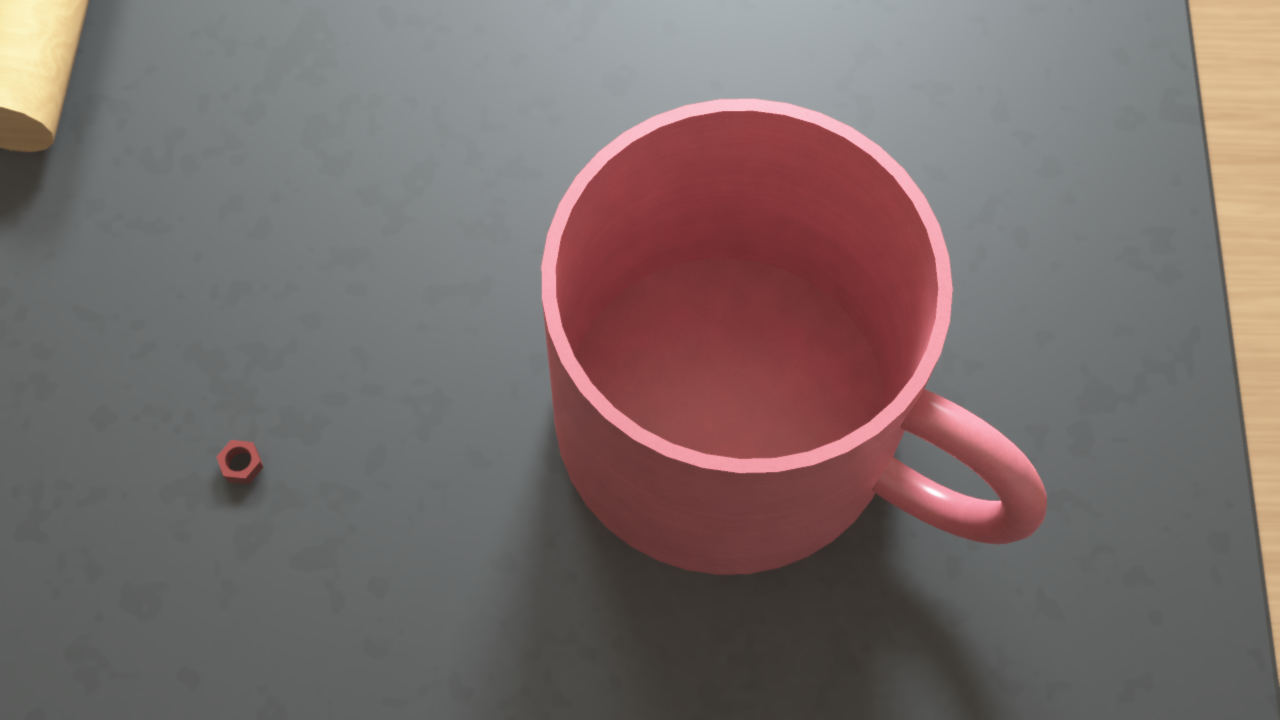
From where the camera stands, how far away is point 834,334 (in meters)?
0.45

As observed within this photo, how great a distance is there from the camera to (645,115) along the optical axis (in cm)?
47.3

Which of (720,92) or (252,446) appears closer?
(252,446)

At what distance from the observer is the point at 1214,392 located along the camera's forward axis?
44.5 cm

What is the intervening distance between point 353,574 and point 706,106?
146 mm

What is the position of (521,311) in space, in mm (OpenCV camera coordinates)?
(-31, -13, 451)

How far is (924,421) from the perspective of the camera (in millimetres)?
366

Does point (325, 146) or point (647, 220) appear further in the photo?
point (325, 146)

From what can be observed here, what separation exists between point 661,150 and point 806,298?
0.253 ft

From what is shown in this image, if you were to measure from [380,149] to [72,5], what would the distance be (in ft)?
0.30

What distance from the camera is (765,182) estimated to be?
41.2cm

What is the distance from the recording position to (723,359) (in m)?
0.44

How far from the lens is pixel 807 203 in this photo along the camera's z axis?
1.359ft

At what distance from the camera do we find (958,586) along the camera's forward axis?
1.392 ft

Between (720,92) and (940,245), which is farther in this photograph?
(720,92)

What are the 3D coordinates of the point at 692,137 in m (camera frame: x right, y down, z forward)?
(0.012, -0.051, 0.390)

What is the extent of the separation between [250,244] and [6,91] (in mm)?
73

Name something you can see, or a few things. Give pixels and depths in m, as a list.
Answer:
- mug (757, 342): 0.444 m
